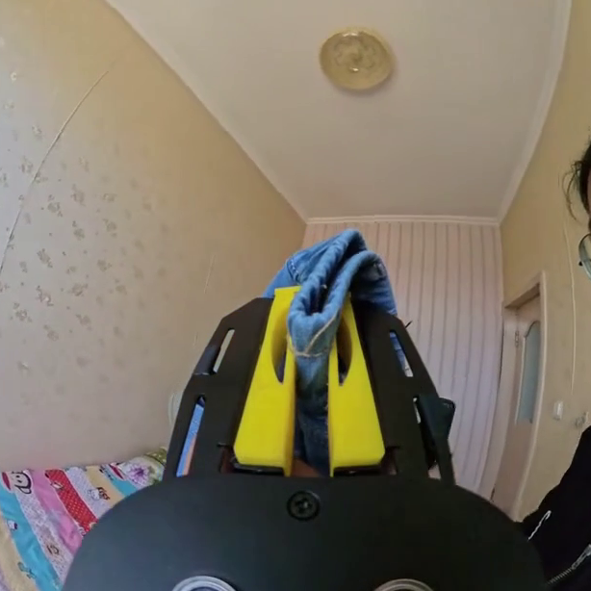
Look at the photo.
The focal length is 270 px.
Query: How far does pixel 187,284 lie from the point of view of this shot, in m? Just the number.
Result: 1.91
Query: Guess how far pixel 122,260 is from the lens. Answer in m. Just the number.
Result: 1.43
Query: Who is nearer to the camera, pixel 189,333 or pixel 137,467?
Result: pixel 137,467
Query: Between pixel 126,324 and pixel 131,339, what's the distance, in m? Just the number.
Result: 0.09
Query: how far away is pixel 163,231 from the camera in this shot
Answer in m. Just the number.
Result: 1.69
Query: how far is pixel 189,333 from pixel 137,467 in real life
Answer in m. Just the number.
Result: 0.99
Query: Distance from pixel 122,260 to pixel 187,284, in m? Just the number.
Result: 0.55
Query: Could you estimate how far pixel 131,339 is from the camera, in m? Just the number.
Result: 1.48
